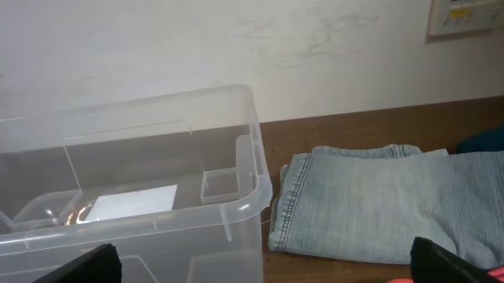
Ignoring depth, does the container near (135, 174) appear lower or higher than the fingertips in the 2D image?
higher
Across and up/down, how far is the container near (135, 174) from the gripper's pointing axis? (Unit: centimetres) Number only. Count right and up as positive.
-19.8, -15.1
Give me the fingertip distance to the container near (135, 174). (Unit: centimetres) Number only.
42.1
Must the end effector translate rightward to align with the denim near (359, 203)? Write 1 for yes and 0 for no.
1
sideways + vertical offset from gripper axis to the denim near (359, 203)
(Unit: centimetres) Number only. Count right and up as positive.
11.5, -10.5
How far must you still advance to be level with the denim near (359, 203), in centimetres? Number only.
18.8
